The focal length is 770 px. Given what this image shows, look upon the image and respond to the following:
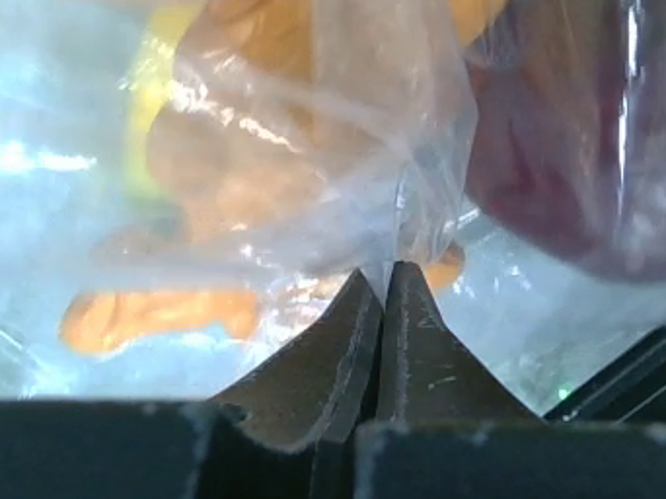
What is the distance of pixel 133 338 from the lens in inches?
10.17

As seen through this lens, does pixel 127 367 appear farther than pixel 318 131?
Yes

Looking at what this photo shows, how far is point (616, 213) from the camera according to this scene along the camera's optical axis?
0.762 ft

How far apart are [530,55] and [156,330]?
146 mm

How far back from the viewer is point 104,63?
0.201m

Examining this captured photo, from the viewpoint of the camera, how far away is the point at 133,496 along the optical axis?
33mm

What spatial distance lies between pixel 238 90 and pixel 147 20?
2.9 cm

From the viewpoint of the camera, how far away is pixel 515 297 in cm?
26.7

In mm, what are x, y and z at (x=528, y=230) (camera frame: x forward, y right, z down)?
(239, 63, -6)

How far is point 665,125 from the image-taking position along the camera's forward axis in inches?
8.50

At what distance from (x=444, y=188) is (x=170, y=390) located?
127 mm

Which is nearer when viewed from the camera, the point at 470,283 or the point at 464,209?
the point at 464,209

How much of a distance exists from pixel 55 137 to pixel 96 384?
10.1 centimetres

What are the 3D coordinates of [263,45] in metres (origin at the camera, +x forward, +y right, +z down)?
(0.197, -0.018, -0.053)

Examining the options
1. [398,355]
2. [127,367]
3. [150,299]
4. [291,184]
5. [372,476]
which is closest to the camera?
[372,476]

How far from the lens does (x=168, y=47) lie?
7.86 inches

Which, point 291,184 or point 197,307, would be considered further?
point 197,307

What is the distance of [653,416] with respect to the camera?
0.990ft

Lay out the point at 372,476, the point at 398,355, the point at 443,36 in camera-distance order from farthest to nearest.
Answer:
1. the point at 443,36
2. the point at 398,355
3. the point at 372,476

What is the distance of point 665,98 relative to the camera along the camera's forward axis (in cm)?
21.1

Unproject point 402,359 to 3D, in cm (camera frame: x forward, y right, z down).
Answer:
(9.5, 0.9, 1.3)

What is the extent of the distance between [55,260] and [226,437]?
0.216 meters
